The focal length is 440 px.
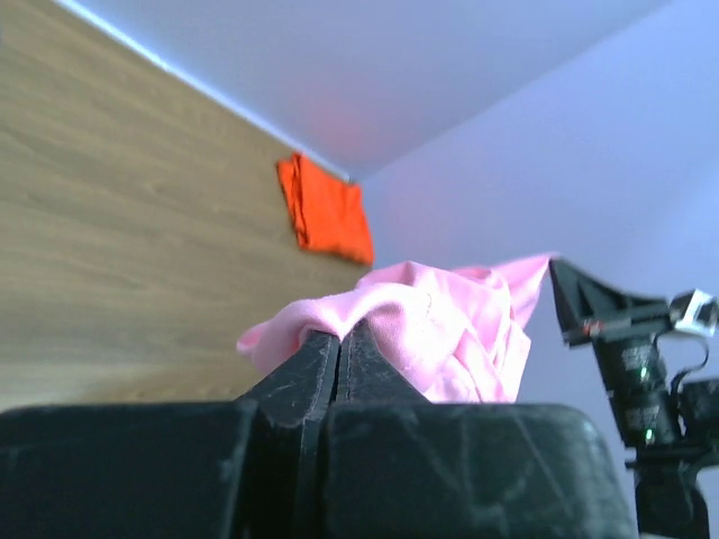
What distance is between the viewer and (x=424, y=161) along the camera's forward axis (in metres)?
1.053

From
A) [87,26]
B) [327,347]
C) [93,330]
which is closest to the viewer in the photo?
[327,347]

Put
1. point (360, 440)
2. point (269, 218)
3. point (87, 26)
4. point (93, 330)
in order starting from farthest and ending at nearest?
1. point (269, 218)
2. point (87, 26)
3. point (93, 330)
4. point (360, 440)

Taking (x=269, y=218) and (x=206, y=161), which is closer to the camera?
(x=206, y=161)

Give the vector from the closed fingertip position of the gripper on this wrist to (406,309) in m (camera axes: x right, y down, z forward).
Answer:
(0.021, -0.005, 0.000)

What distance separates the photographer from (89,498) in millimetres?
30

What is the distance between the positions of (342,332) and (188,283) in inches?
20.03

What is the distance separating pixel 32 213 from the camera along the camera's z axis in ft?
1.470

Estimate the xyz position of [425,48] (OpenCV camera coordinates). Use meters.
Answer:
(0.113, -0.410, 0.788)

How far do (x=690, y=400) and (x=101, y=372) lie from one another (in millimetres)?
581

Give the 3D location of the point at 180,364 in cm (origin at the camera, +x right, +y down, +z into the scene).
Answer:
(-21.9, 10.6, 52.5)

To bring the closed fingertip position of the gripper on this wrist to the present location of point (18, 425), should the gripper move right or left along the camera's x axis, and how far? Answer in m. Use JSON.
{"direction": "left", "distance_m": 0.021}

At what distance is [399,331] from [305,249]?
0.682 meters

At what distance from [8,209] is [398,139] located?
2.523 ft

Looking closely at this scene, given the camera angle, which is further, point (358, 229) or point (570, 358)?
point (358, 229)

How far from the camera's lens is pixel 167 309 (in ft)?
1.769

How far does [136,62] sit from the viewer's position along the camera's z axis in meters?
0.645

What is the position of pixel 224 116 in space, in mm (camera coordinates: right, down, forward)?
(-243, -280, 767)

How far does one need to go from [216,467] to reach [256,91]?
2.872ft

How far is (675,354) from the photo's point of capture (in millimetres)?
642

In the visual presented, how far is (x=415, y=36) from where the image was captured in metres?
0.758

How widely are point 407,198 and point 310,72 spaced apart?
384 mm

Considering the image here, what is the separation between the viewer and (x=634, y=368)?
434mm

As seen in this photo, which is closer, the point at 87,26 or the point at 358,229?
the point at 87,26

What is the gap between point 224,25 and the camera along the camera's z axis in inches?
26.60

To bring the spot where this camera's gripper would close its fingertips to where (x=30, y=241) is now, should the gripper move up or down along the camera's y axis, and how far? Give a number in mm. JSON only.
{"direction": "up", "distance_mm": 50}

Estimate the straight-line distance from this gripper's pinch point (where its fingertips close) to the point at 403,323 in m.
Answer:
0.021
